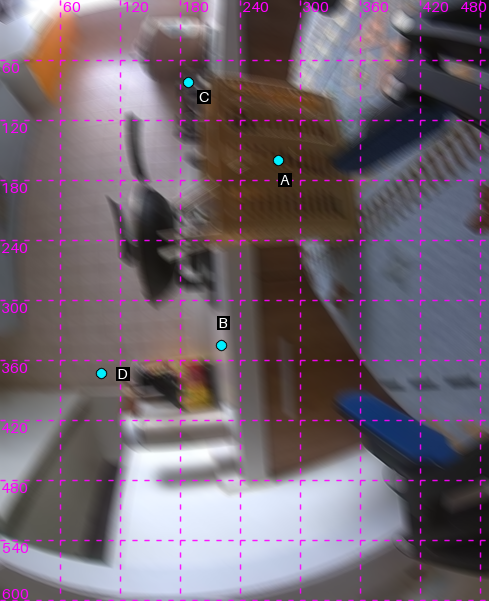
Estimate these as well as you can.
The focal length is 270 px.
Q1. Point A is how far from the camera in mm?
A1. 227mm

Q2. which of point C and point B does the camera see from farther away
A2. point C

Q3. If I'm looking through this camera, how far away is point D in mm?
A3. 922mm

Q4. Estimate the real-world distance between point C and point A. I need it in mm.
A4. 997mm

